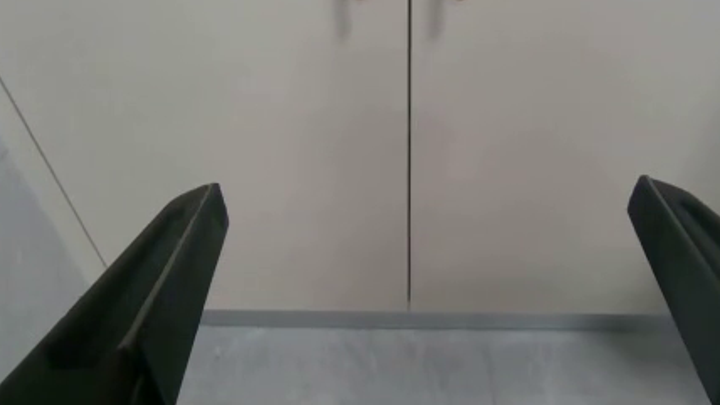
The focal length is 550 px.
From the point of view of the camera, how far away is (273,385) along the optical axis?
0.794 meters

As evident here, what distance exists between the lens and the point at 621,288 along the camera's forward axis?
68.6cm

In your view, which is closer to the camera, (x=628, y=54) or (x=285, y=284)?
(x=628, y=54)

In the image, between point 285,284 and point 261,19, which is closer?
point 261,19

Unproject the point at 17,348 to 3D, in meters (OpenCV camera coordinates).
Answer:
(-0.386, 0.166, 0.618)

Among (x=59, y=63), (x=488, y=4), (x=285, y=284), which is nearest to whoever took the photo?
(x=488, y=4)

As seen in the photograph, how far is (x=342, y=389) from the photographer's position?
0.782m

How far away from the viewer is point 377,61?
502 millimetres

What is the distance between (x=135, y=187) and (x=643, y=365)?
0.744 meters

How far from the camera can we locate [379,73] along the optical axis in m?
0.511

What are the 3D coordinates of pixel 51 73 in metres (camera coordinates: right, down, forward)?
(-0.301, -0.126, 0.543)

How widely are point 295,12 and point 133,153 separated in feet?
0.832

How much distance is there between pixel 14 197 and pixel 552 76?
1.919 ft

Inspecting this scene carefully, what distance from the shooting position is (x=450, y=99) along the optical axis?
0.523 m

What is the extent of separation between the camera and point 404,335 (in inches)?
33.11

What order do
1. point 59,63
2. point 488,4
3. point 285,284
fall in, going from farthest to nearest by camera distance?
1. point 285,284
2. point 59,63
3. point 488,4

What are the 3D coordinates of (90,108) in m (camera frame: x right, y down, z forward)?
(-0.275, -0.096, 0.567)

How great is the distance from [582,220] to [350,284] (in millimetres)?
306

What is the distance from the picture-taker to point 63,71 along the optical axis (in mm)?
540

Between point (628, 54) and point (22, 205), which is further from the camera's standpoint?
point (22, 205)

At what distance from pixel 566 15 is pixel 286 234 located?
0.393 m

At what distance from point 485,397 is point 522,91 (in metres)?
0.462

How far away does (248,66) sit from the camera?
0.518 m
